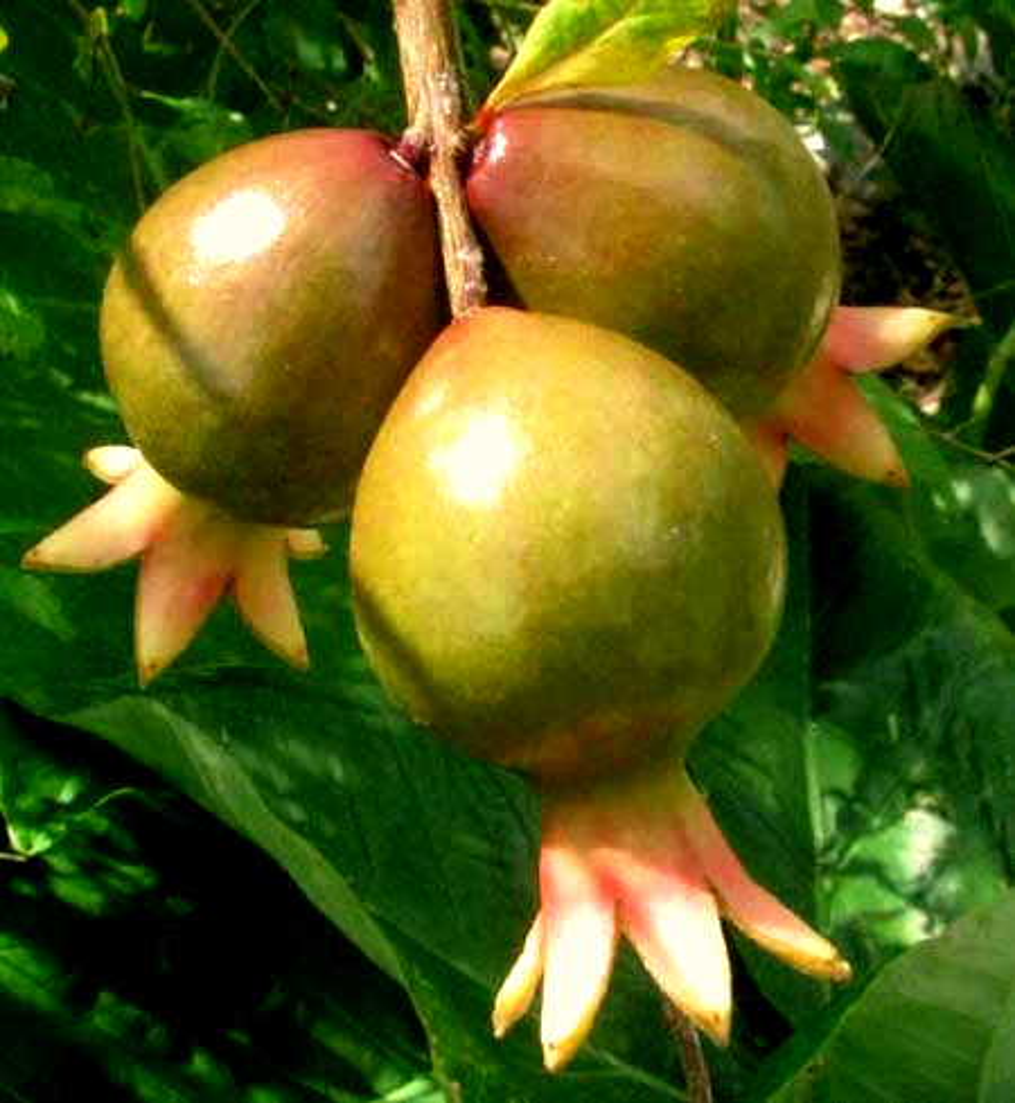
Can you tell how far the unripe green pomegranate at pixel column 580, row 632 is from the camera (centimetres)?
37.2 cm or so.
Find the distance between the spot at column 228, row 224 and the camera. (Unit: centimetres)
Close to 40.5 cm.
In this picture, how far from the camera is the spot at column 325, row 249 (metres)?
It's roughly 0.401 m from the lens.
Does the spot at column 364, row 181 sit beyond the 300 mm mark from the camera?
yes
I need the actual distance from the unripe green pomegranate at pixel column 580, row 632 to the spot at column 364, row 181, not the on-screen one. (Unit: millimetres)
Roughly 62 mm.
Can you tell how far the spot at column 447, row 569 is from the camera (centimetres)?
About 37.6 cm.
